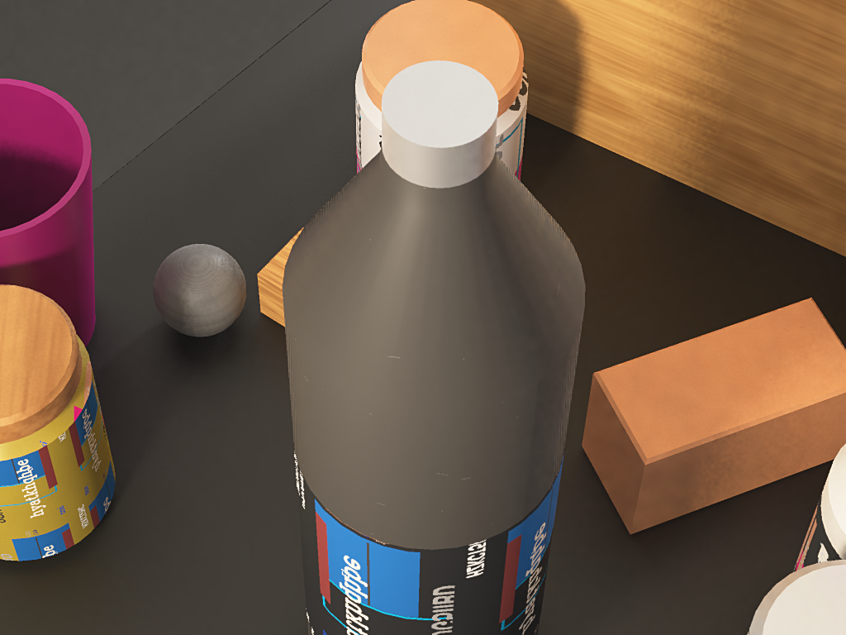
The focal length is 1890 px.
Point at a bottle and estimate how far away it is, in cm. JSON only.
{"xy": [430, 376], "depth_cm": 51.8}
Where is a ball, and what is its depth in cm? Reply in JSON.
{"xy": [199, 290], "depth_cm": 79.1}
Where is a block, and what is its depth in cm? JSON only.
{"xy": [718, 414], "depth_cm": 73.4}
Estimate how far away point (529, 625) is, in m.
0.68
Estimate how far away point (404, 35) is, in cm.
79.4
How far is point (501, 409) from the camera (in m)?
0.53
